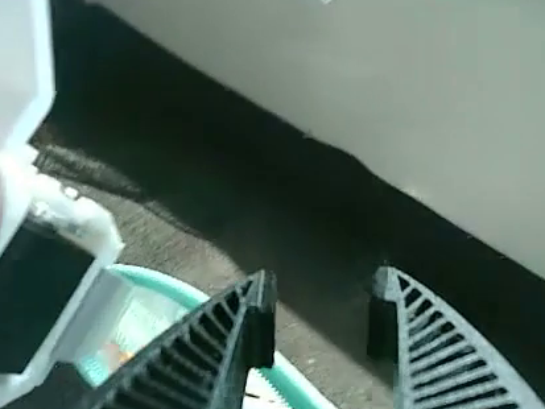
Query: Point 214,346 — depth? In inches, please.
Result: Along the camera's viewing axis, point 214,346 is 4.3 inches out.
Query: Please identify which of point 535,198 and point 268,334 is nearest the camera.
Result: The nearer to the camera, of point 535,198 and point 268,334, is point 268,334.
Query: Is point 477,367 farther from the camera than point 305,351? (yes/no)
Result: No.
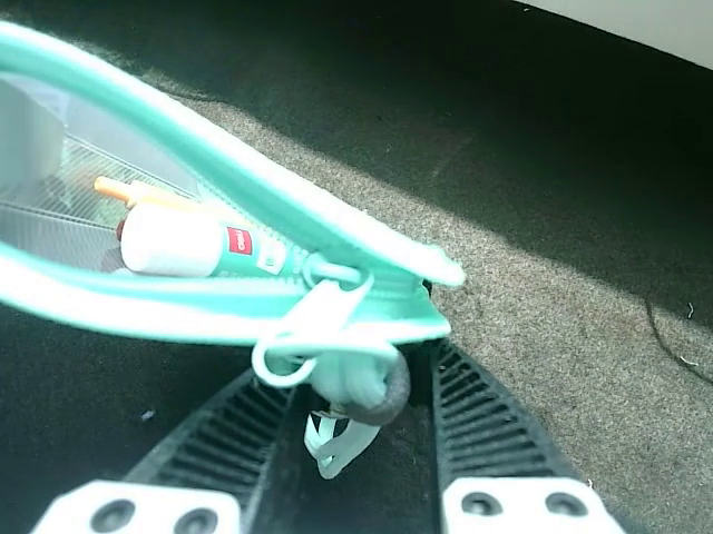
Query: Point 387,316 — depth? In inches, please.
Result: Along the camera's viewing axis, point 387,316 is 4.6 inches out.
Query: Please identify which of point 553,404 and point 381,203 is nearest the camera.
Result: The nearer to the camera, of point 553,404 and point 381,203, is point 553,404.
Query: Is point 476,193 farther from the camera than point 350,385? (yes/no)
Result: Yes.
